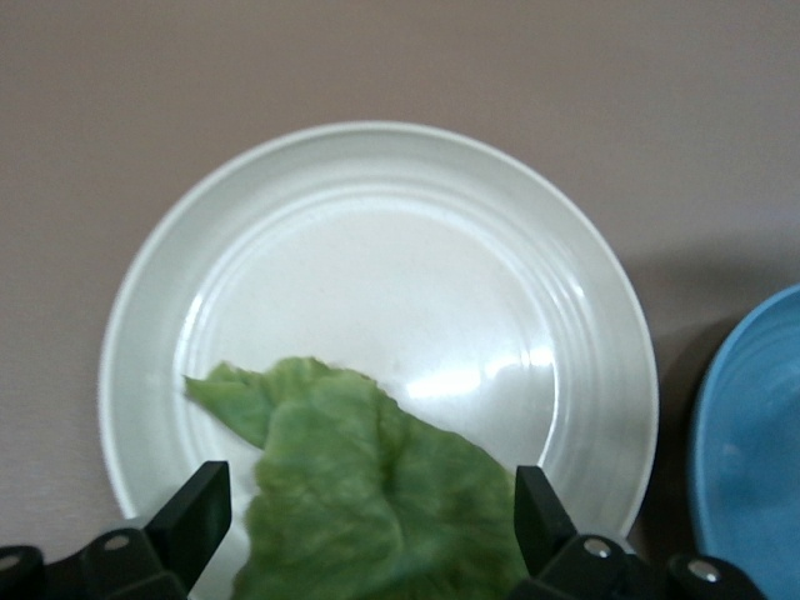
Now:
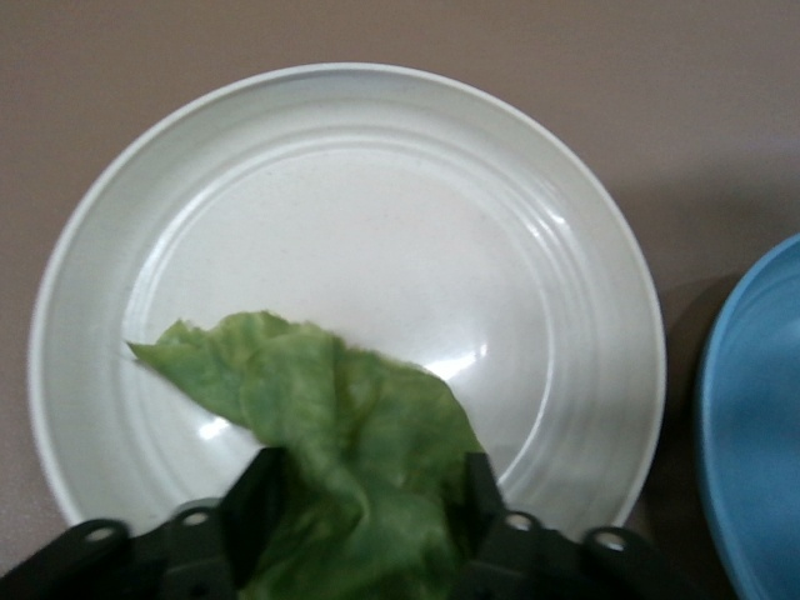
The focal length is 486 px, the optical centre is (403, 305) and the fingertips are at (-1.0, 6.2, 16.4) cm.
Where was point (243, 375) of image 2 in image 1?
[290, 412]
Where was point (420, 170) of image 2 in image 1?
[446, 221]
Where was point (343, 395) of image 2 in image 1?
[379, 432]
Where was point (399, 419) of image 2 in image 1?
[428, 456]
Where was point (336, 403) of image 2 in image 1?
[378, 440]
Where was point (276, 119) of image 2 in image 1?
[319, 168]
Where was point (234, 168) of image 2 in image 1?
[279, 210]
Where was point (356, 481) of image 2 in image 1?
[393, 510]
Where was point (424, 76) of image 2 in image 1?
[454, 139]
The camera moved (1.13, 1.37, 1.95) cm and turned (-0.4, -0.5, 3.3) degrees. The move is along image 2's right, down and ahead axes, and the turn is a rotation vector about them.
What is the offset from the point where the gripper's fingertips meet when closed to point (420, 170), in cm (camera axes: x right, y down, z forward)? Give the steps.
In image 1: (446, 221)
Lens distortion: small
Corrected for the turn = (446, 221) rotated by (0.4, 0.5, -3.3) degrees = (445, 215)
Shift in y = 215 - 170 = 45 px
Pixels from centre = 215 - 305 = -90 px
Depth = (focal length · move down - pixels from centre · move ahead) / shift = (486 · 1.37 - (-90) · 1.95) / 45 = (665.82 - (-175.5)) / 45 = 841.32 / 45 = 18.7 cm
Right of the camera = (x - centre x) · depth / focal length = (420 - 403) · 18.7 / 486 = 0.7 cm
Down from the camera = (y - centre y) · depth / focal length = (170 - 305) · 18.7 / 486 = -5.2 cm
Offset = (right, down, depth) - fingertips = (0.7, -5.2, 18.7) - (-1.0, 6.2, 16.4) = (1.7, -11.4, 2.3) cm
Between the fingers? no
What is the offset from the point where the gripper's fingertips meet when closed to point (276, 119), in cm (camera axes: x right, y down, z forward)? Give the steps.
In image 1: (319, 168)
Lens distortion: small
Corrected for the turn = (319, 168) rotated by (0.4, 0.5, -3.3) degrees = (315, 169)
Shift in y = 169 - 119 = 50 px
Pixels from centre = 169 - 305 = -136 px
Depth = (focal length · move down - pixels from centre · move ahead) / shift = (486 · 1.37 - (-136) · 1.95) / 50 = (665.82 - (-265.2)) / 50 = 931.02 / 50 = 18.6 cm
Right of the camera = (x - centre x) · depth / focal length = (276 - 403) · 18.6 / 486 = -4.9 cm
Down from the camera = (y - centre y) · depth / focal length = (119 - 305) · 18.6 / 486 = -7.1 cm
Offset = (right, down, depth) - fingertips = (-4.9, -7.1, 18.6) - (-1.0, 6.2, 16.4) = (-3.9, -13.3, 2.2) cm
Between the fingers? no
